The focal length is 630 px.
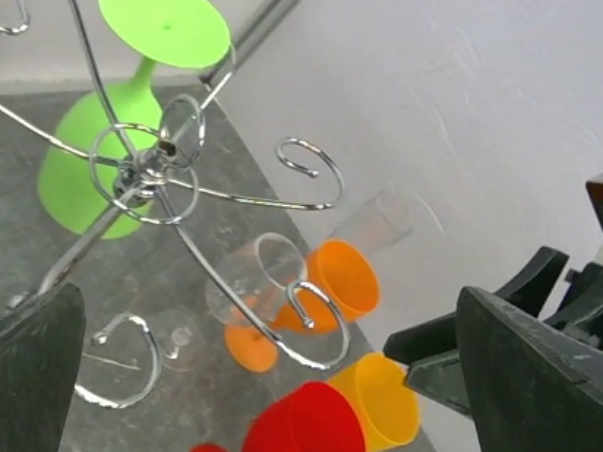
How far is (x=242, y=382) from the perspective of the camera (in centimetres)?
69.0

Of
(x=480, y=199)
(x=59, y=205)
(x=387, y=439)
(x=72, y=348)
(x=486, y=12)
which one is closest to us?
(x=72, y=348)

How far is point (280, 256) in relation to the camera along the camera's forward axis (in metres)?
0.569

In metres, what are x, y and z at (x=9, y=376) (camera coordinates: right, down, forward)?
(-0.049, 0.025, 0.104)

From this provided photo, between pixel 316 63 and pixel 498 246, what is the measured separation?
1.141 ft

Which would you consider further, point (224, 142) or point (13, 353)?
point (224, 142)

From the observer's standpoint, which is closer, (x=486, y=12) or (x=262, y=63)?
(x=486, y=12)

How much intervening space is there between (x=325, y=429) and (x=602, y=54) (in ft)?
1.599

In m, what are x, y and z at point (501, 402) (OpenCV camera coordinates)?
(0.038, 0.033, 0.121)

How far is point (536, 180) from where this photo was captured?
749mm

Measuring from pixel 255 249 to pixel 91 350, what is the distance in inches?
7.50

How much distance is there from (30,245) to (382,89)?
47.9 centimetres

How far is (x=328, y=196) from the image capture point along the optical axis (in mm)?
913

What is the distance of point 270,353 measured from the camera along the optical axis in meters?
0.736

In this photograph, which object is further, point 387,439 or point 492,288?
point 492,288

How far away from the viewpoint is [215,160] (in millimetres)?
857

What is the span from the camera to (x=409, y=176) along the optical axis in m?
0.839

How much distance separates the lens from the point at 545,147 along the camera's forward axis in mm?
735

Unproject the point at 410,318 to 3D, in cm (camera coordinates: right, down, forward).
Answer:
(15.0, 12.7, 88.1)

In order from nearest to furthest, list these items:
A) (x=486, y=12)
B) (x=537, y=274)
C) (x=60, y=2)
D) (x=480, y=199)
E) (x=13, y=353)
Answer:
(x=13, y=353) → (x=537, y=274) → (x=60, y=2) → (x=486, y=12) → (x=480, y=199)

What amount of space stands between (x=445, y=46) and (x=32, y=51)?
0.482m

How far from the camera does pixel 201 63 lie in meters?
0.341

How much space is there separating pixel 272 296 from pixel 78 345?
1.351ft
